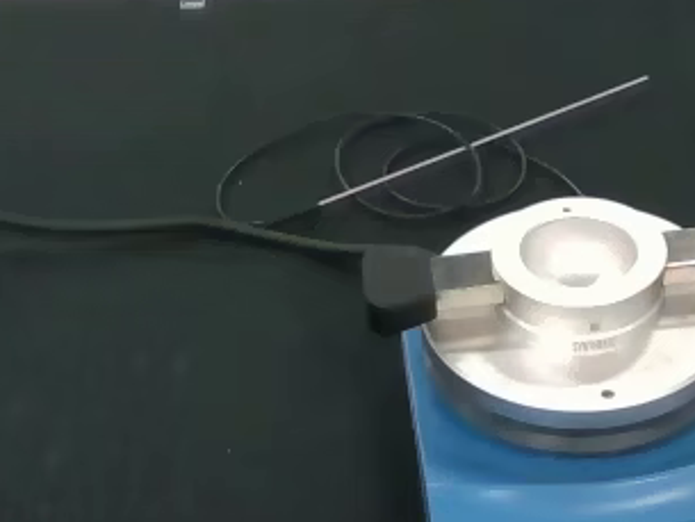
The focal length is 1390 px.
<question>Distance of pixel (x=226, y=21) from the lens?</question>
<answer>1019 millimeters</answer>
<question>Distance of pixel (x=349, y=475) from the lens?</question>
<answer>667 millimeters</answer>
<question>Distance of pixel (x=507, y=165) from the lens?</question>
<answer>856 millimeters</answer>
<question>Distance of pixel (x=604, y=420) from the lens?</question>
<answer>565 millimeters</answer>
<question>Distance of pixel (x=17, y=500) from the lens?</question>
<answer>676 millimeters</answer>
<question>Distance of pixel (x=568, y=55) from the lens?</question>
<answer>948 millimeters</answer>
